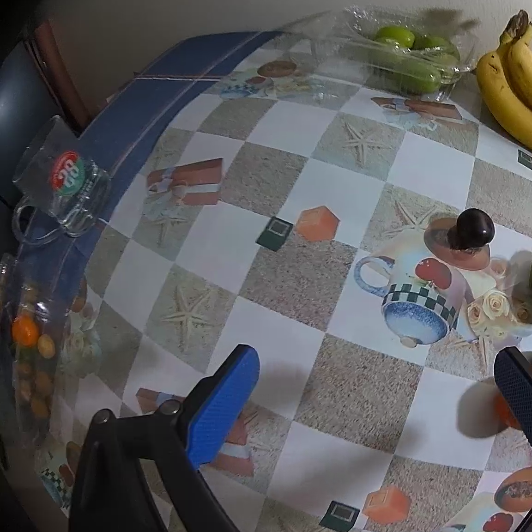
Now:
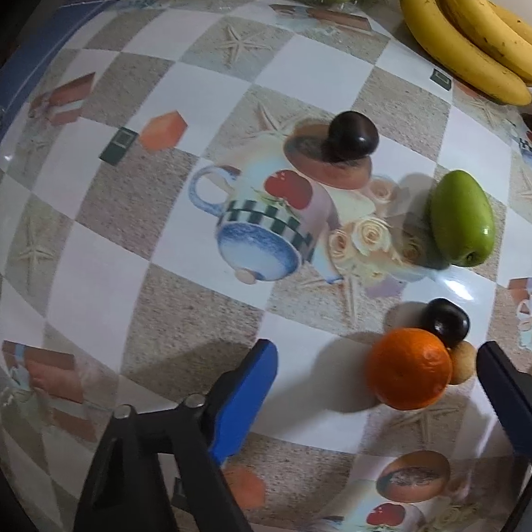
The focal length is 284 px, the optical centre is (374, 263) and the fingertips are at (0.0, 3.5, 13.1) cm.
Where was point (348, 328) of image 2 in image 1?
[483, 374]
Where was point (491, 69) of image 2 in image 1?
out of view
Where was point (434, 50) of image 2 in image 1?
[516, 132]
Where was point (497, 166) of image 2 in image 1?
out of view
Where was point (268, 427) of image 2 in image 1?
[421, 454]
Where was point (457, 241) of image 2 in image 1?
out of view
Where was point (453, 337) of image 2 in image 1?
out of view
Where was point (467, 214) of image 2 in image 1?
out of view
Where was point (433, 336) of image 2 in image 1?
out of view
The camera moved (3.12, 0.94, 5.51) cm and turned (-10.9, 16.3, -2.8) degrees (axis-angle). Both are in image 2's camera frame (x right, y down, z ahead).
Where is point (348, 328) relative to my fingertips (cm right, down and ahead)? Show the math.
Same point in image 1: (483, 374)
Lens distortion: too large to triangulate
Depth ≈ 14.2 cm
Right of the camera = (x − centre x) × depth ÷ focal length = (348 − 374) × 14.2 ÷ 284 = -1.3 cm
Down from the camera = (y − centre y) × depth ÷ focal length = (328 − 263) × 14.2 ÷ 284 = 3.2 cm
From the fingertips = (right, down, depth) − fingertips = (-1.3, 3.2, 14.2) − (0.0, 3.5, 13.1) = (-1.3, -0.3, 1.1) cm
Between the fingers? maybe
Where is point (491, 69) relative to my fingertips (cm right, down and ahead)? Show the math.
Same point in image 1: out of view, so can't triangulate
Depth ≈ 19.1 cm
Right of the camera ≈ 10.3 cm
Down from the camera ≈ -17.1 cm
From the fingertips = (right, down, depth) − fingertips = (10.3, -17.1, 19.1) − (0.0, 3.5, 13.1) = (10.3, -20.6, 6.0) cm
Between the fingers? no
